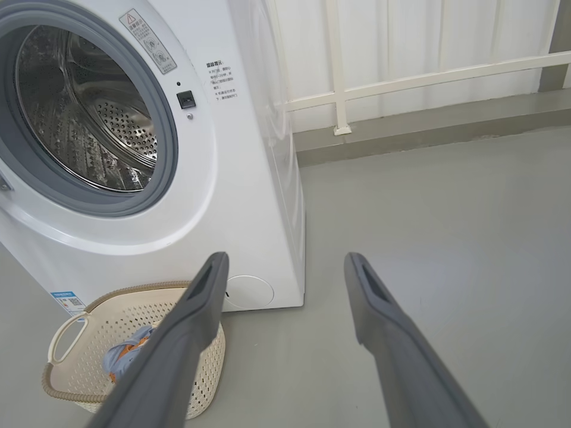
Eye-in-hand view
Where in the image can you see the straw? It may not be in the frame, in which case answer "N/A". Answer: N/A
